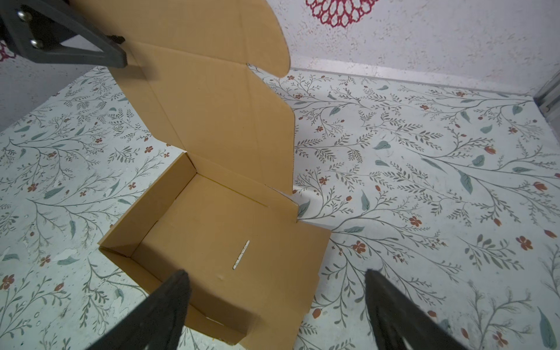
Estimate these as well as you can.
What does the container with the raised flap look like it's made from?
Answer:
It seems to be made of plain brown cardboard.
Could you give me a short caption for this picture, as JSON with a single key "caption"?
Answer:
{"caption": "An open cardboard box with its lid raised, resting on a floral-patterned surface"}
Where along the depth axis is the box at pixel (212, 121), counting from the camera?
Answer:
7.7 in
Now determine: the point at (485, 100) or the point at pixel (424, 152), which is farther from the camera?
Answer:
the point at (485, 100)
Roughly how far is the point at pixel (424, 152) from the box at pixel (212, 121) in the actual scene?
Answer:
14.2 in
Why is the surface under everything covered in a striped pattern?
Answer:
It isn't striped; it has a leaf-and-flower pattern.
